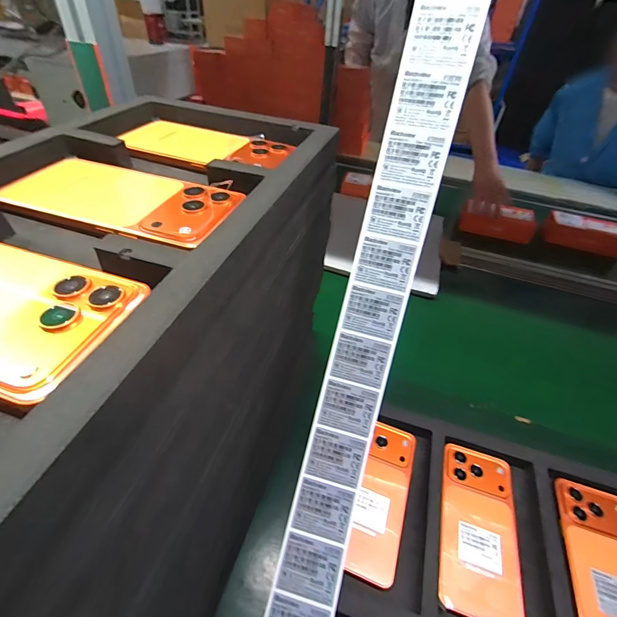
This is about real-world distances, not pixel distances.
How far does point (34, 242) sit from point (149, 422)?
6.06 inches

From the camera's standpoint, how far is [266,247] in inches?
9.29

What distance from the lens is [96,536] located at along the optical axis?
13.2 cm

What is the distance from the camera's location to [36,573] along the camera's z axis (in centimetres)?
10.6

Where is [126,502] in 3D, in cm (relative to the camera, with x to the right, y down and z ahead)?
(-7.7, 8.3, 14.7)

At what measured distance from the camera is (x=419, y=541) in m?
0.348

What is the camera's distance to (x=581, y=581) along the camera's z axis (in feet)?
1.114

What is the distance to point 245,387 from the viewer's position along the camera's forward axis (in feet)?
0.851

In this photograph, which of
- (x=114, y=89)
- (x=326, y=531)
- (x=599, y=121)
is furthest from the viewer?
(x=599, y=121)

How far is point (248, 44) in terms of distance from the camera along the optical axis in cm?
126.8

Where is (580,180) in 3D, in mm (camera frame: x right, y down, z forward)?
(1121, -527, 1453)

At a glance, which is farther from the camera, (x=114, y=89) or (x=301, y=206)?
(x=114, y=89)

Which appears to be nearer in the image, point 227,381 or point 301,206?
point 227,381

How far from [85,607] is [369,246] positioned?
0.244 m

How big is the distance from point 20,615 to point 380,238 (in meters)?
0.253

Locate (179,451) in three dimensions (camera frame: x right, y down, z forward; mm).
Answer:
(-67, 75, 181)

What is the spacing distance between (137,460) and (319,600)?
0.583 ft

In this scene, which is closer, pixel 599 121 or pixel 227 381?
pixel 227 381

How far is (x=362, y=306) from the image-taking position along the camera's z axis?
263 millimetres

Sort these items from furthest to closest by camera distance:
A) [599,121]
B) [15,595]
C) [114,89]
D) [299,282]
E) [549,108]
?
[549,108] > [599,121] > [114,89] > [299,282] > [15,595]

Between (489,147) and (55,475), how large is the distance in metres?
1.191

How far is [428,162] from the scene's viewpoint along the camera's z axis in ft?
0.793

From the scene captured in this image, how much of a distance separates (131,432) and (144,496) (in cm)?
4.4
